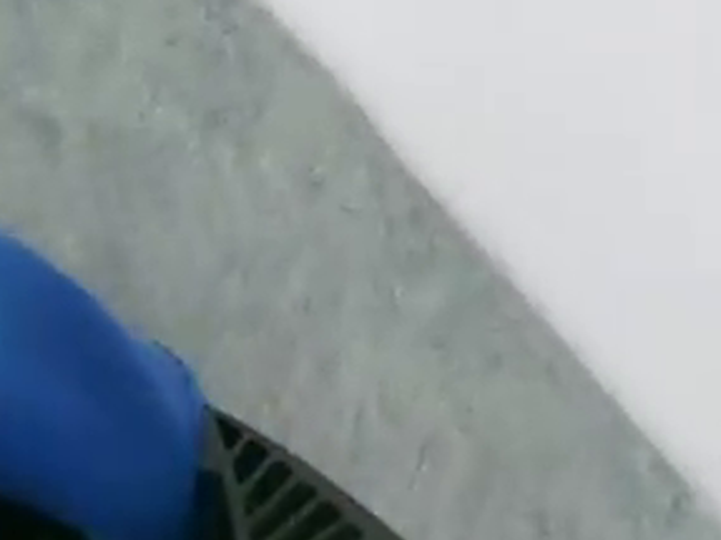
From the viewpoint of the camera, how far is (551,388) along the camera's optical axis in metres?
0.426

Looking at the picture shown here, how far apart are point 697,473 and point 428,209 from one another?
0.163 m

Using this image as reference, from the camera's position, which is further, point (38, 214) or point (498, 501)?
point (498, 501)

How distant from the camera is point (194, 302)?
1.039ft

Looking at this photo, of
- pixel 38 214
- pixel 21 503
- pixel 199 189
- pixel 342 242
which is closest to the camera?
pixel 21 503

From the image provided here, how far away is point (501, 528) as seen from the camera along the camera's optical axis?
387mm

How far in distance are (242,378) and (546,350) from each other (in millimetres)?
147

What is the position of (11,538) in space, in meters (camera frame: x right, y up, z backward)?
(-0.033, -0.025, -0.105)

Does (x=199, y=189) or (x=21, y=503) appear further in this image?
(x=199, y=189)

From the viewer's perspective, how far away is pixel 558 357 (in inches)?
17.02

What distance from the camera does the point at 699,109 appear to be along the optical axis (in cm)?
34.3

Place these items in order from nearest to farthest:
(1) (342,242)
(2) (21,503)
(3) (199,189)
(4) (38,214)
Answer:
1. (2) (21,503)
2. (4) (38,214)
3. (3) (199,189)
4. (1) (342,242)

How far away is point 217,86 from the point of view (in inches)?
13.50

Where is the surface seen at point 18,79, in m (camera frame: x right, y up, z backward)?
(-0.091, 0.051, -0.293)

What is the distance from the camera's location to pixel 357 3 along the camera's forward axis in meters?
0.358

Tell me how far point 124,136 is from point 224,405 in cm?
8.1

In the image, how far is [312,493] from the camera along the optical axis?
11.3 cm

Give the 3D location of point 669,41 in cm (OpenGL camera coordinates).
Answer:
(8.7, 6.5, -33.1)

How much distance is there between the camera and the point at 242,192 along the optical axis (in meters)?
0.339

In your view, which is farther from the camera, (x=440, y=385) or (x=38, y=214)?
(x=440, y=385)

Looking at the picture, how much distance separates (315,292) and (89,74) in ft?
0.318

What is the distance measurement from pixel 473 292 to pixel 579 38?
0.104 m

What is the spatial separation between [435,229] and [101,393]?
28.5cm
